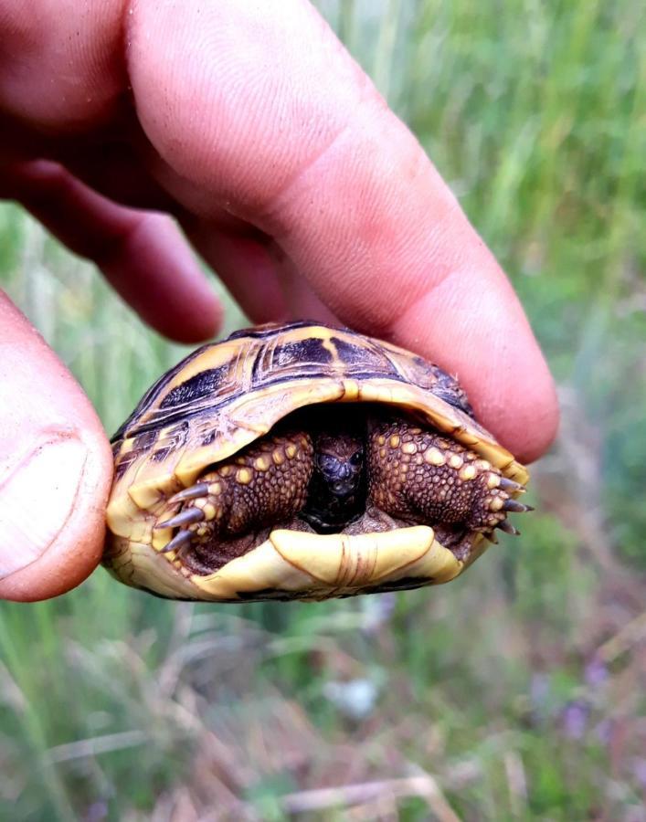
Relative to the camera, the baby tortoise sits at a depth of 10.8cm.
